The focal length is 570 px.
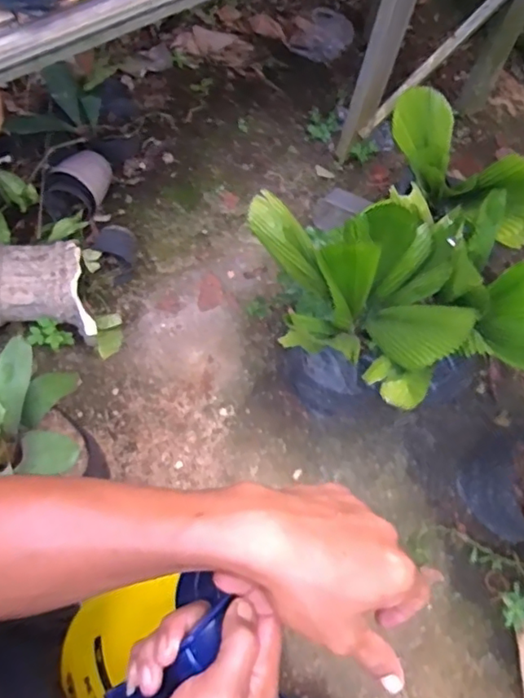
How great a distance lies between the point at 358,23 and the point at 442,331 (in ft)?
4.93

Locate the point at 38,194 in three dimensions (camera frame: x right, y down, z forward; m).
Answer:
(-0.581, -0.404, 1.402)

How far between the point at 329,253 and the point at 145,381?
1.999ft

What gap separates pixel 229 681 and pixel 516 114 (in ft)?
6.42

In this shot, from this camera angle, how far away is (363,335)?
1.28 meters

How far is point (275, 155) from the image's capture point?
1.61m

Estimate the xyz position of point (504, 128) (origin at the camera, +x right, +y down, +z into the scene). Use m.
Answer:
(0.798, -0.734, 1.843)

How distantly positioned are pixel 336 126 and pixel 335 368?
2.642ft

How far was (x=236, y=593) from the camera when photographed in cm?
37.6

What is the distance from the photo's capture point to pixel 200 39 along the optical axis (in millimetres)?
1722

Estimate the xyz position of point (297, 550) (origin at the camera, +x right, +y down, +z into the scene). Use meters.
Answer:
(0.018, 0.106, 0.331)

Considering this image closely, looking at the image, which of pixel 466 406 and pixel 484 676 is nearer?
pixel 484 676

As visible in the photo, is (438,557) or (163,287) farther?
(163,287)

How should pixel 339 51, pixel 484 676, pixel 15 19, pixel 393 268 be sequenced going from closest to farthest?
pixel 15 19 → pixel 393 268 → pixel 484 676 → pixel 339 51

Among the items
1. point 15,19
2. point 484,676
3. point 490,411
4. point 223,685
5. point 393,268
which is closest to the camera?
point 223,685

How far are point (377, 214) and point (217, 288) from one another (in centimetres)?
58.1

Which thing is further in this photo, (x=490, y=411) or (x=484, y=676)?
(x=490, y=411)

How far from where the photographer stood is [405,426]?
1.46m

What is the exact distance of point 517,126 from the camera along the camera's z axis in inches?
71.89

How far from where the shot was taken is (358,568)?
1.116 ft

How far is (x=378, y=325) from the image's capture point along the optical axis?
3.504 ft

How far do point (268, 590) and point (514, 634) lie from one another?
1.13 metres

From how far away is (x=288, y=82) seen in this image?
1773mm
